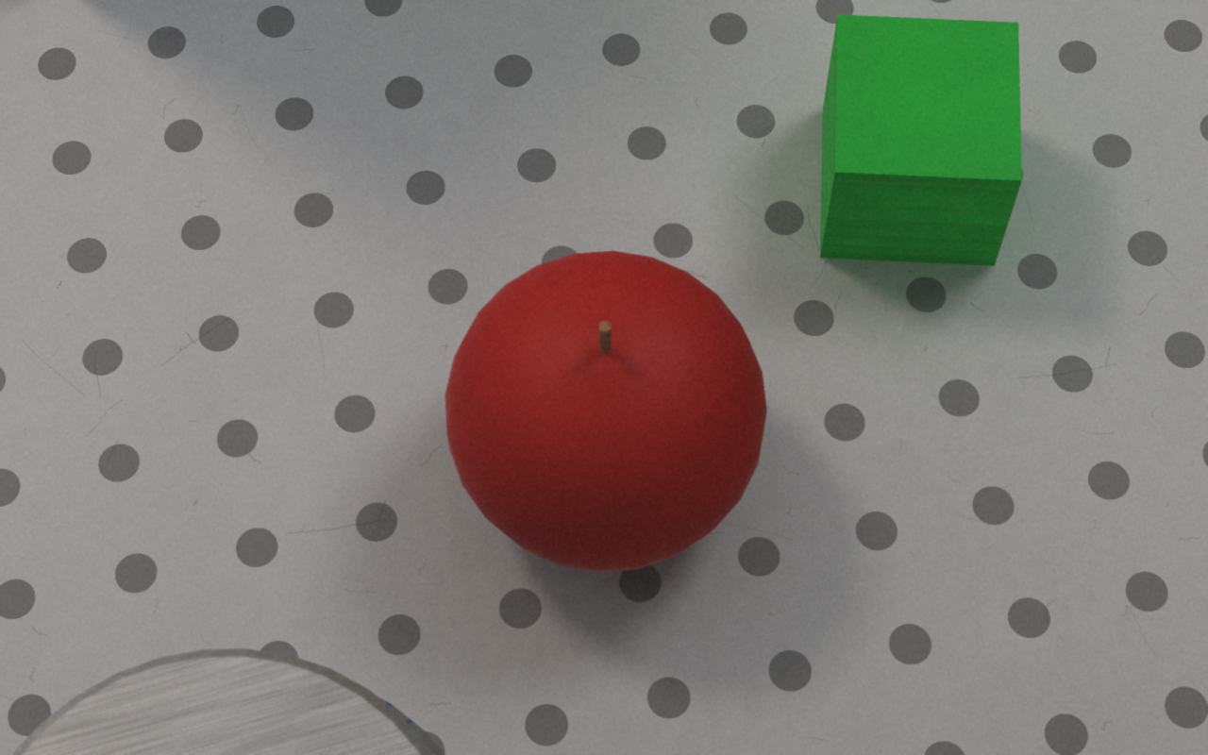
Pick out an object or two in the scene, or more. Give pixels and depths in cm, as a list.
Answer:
- block (920, 140): 53.3 cm

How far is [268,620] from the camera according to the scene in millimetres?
531

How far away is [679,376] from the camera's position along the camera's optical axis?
48.7cm

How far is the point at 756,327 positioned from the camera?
1.839 ft

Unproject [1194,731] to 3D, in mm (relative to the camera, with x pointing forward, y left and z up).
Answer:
(519, -129, -78)

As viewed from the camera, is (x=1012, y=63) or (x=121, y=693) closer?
(x=121, y=693)

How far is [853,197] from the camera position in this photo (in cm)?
54.0

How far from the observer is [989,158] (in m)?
0.53

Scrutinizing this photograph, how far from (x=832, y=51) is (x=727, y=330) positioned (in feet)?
0.30

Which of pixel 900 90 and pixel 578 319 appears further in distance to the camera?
pixel 900 90

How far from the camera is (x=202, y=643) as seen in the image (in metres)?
0.53

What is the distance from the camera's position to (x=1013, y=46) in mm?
544

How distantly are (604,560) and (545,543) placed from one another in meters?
0.01

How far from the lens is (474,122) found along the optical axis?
584 mm

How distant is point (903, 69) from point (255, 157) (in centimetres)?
16.0

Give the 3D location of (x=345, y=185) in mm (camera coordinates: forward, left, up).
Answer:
(577, 63, 47)

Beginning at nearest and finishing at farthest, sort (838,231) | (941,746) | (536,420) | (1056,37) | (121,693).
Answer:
(121,693), (536,420), (941,746), (838,231), (1056,37)

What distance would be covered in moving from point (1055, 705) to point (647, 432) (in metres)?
0.12
